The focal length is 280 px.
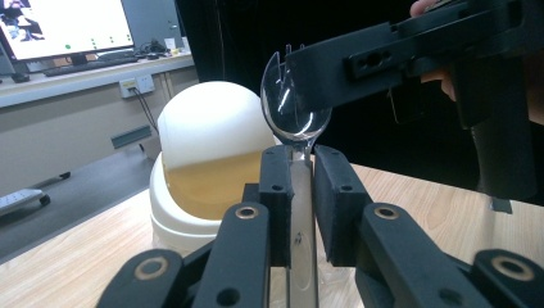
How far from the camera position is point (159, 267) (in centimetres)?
5.6

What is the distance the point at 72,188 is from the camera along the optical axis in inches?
66.54

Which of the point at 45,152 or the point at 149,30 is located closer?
the point at 45,152

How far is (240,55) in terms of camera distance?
1.37 meters

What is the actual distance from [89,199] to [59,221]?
0.617 feet

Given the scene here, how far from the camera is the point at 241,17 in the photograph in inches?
50.95

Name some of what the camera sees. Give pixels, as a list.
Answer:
- clear plastic spoon [293,112]

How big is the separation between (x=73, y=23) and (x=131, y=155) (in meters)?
0.95

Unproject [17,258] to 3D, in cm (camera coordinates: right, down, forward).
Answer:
(-36.2, 15.1, 39.5)

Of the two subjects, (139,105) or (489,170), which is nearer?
(489,170)

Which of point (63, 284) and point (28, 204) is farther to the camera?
point (28, 204)

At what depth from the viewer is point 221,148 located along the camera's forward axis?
0.702ft

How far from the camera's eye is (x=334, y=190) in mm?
78

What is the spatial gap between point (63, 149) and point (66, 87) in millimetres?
269

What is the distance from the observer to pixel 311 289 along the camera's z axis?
80 millimetres

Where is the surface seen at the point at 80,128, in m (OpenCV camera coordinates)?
(-0.853, -0.109, 1.233)

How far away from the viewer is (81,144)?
4.108ft

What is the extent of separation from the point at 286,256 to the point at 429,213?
1.275ft
